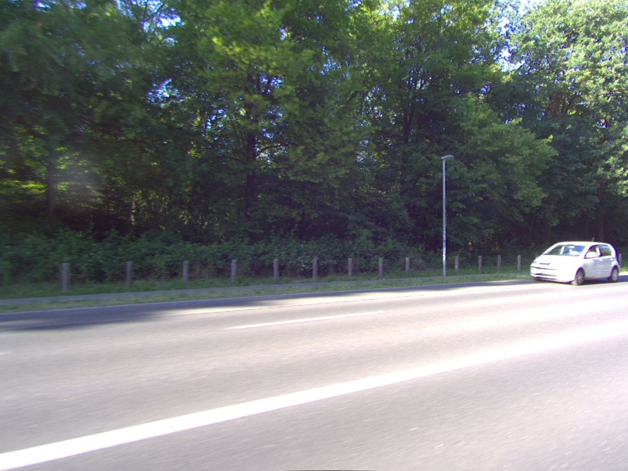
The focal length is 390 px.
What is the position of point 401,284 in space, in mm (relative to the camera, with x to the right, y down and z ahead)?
(2703, 1458, 11744)

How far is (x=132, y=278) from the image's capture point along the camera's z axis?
13675 mm

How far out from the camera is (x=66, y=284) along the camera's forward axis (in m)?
11.9

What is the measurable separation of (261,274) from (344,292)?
19.1 feet

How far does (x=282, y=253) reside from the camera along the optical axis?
1543 cm

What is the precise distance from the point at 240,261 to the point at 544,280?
11.0 m

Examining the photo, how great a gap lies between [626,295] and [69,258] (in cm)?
1628

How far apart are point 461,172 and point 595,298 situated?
13.0 m

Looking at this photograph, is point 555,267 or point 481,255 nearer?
point 555,267

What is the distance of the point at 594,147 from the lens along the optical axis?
24748mm

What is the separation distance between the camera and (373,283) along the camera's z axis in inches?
482

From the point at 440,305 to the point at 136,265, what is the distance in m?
10.6

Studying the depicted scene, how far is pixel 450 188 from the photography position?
19.8 metres

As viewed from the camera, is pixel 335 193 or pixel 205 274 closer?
pixel 205 274

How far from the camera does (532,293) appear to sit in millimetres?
9895

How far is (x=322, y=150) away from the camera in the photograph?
1465cm

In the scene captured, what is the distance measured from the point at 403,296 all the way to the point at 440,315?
222 centimetres

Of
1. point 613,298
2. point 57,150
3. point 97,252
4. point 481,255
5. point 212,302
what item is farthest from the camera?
point 481,255

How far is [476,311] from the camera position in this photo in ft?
25.0

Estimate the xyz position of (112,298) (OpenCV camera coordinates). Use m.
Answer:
(-4.64, 1.39, 9.17)

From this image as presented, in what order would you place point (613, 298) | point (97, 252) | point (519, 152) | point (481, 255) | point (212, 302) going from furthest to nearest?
point (481, 255), point (519, 152), point (97, 252), point (613, 298), point (212, 302)

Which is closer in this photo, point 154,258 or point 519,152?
point 154,258

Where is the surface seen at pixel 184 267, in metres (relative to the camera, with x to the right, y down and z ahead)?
(-4.35, 1.06, 13.28)
